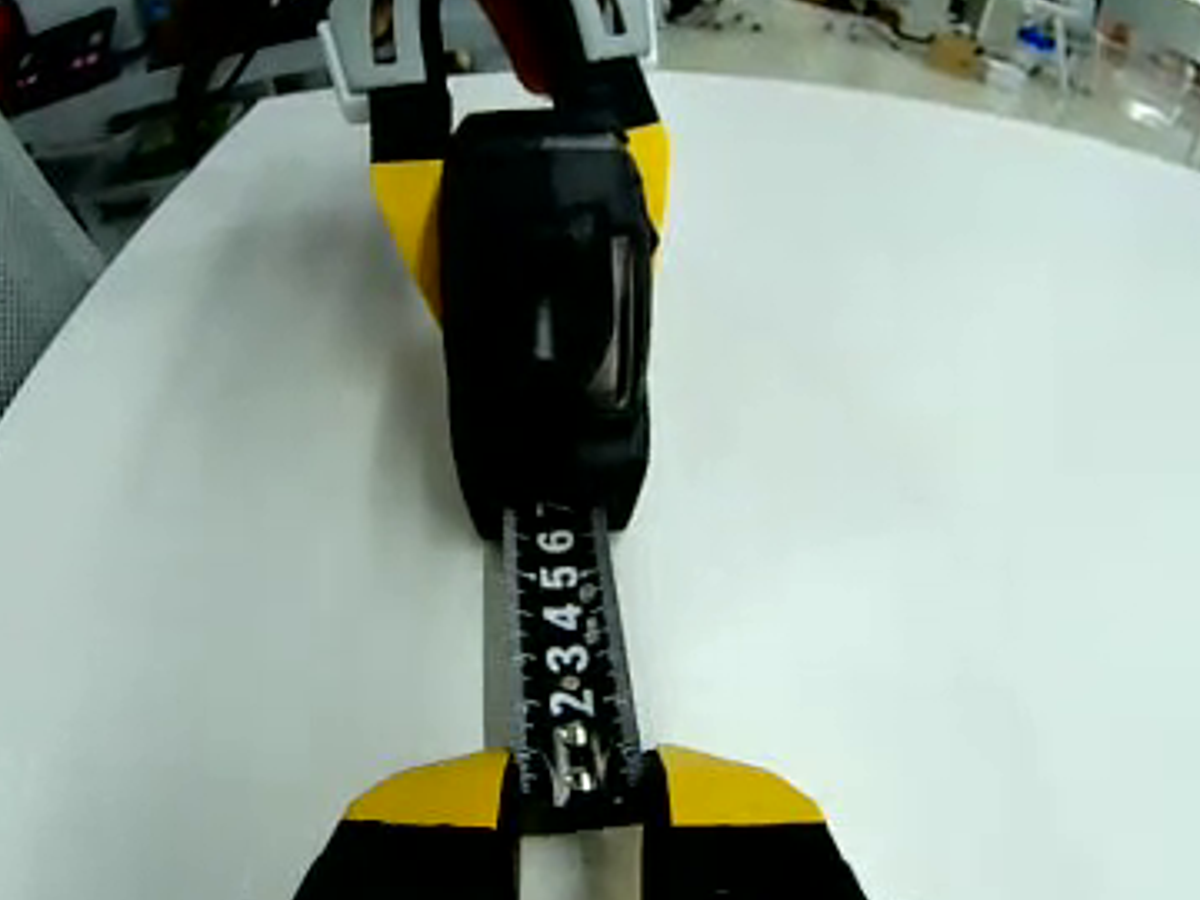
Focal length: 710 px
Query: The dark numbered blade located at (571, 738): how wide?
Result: About 2.1 cm, judging by the image.
